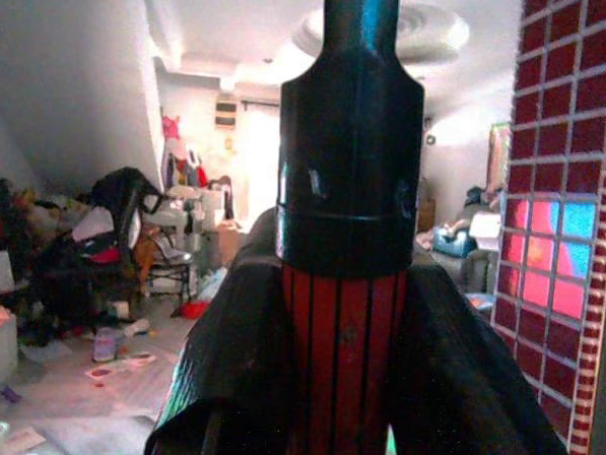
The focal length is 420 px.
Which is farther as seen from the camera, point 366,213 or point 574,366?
point 574,366

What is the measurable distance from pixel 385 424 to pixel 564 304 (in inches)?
21.17

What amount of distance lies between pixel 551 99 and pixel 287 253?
622 mm

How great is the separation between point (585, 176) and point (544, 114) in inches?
4.66

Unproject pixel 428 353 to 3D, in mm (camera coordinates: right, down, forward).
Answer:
(18, 18, 60)

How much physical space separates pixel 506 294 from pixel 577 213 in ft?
0.53

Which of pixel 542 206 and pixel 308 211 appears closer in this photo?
pixel 308 211

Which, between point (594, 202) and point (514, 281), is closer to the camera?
point (594, 202)

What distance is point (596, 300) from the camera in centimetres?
46.9

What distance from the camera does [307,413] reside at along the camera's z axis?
7.0cm

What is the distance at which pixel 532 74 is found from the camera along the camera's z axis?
0.60m

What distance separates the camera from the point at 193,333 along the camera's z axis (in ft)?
0.22

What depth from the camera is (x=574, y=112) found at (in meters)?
0.52

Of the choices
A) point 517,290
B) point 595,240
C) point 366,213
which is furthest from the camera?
point 517,290

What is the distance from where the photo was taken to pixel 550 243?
0.54 metres

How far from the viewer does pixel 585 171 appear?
1.629 feet

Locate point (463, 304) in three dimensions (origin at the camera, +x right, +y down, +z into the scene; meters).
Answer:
(0.026, 0.012, 0.067)

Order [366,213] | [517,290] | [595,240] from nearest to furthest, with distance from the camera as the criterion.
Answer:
[366,213], [595,240], [517,290]

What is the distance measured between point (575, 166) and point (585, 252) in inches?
4.24

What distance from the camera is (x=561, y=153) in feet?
1.75

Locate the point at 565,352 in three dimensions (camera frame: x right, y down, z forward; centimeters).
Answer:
(31.9, 15.2, 50.3)

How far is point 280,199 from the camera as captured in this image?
0.215 feet

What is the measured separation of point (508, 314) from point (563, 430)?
157mm
